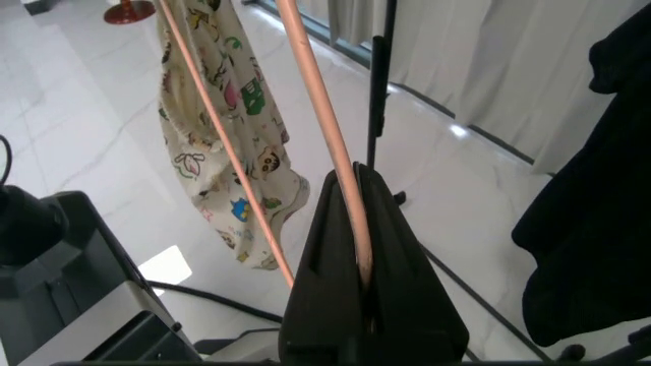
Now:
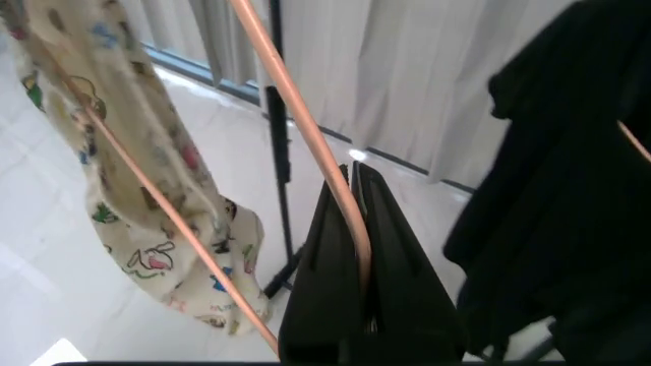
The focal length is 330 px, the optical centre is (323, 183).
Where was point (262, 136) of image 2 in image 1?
[365, 95]
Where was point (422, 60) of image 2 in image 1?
[555, 34]
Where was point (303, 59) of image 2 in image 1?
[421, 24]
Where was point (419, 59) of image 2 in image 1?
[552, 33]
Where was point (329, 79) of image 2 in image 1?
[444, 48]
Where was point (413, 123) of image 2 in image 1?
[528, 106]
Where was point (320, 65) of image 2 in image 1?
[438, 32]
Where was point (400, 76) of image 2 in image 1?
[524, 51]
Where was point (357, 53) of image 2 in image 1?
[480, 21]
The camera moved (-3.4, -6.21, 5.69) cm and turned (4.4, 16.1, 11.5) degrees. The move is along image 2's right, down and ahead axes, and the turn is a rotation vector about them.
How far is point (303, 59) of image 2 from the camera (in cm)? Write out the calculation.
Same point in image 1: (421, 24)
Lens distortion: small
Corrected for the turn = (421, 24) rotated by (-4.4, -16.1, -11.5) degrees = (296, 52)
Shift in x = 296 - 303 = -7 px, too small to triangulate
Depth ≈ 159.1 cm
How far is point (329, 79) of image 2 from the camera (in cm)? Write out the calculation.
Same point in image 1: (444, 48)
Lens distortion: small
Corrected for the turn = (444, 48) rotated by (-4.4, -16.1, -11.5) degrees = (321, 72)
Shift in x = 321 - 329 = -8 px, too small to triangulate
Depth ≈ 158.5 cm
